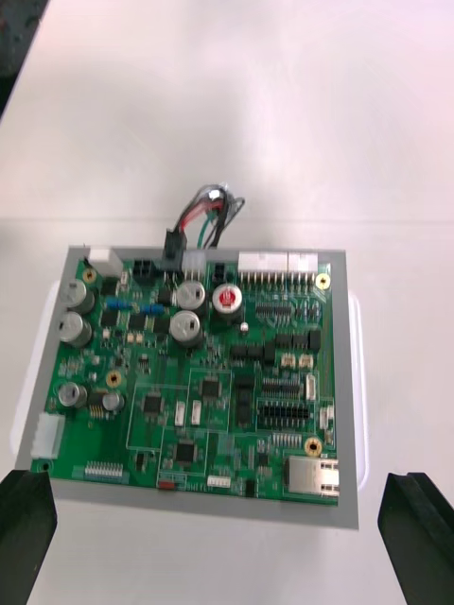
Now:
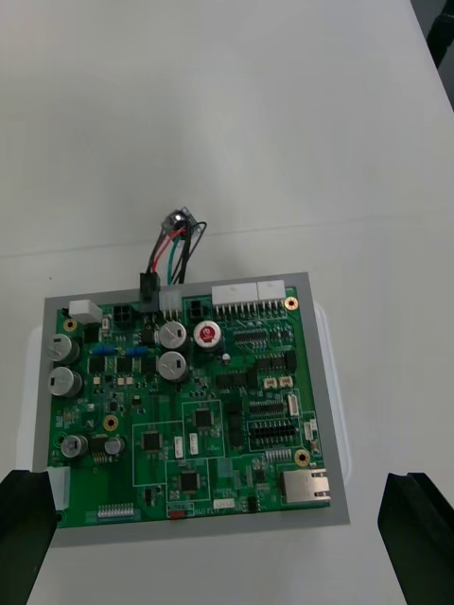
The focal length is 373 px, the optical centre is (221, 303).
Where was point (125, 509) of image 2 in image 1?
[113, 469]
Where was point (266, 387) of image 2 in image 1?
[283, 364]
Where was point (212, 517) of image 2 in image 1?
[204, 494]
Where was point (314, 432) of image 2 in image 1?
[330, 420]
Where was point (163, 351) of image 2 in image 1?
[178, 311]
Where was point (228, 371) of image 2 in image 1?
[244, 342]
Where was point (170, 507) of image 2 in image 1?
[161, 476]
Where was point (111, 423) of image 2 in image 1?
[114, 378]
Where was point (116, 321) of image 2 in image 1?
[135, 276]
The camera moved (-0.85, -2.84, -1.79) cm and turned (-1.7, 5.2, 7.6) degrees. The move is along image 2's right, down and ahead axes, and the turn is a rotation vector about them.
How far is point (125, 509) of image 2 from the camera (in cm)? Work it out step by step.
Same point in image 1: (113, 469)
Lens distortion: small
With the camera's turn undone = (113, 469) rotated by (1.7, -5.2, -7.6) degrees = (100, 476)
Disparity in y = 476 − 509 = -33 px
Pixels from centre = 476 − 303 = 173 px
Depth = (focal length × move down − pixels from centre × move ahead) / disparity = (373 × (-2.84) − 173 × (-1.79)) / (-33) = (-1059.32 − (-309.67)) / (-33) = -749.65 / (-33) = 22.7 cm
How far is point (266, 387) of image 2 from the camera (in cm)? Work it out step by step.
Same point in image 1: (283, 364)
Lens distortion: small
With the camera's turn undone = (283, 364) rotated by (1.7, -5.2, -7.6) degrees = (255, 346)
Disparity in y = 346 − 387 = -41 px
Pixels from centre = 346 − 303 = 43 px
Depth = (focal length × move down − pixels from centre × move ahead) / disparity = (373 × (-2.84) − 43 × (-1.79)) / (-41) = (-1059.32 − (-76.97)) / (-41) = -982.35 / (-41) = 24.0 cm
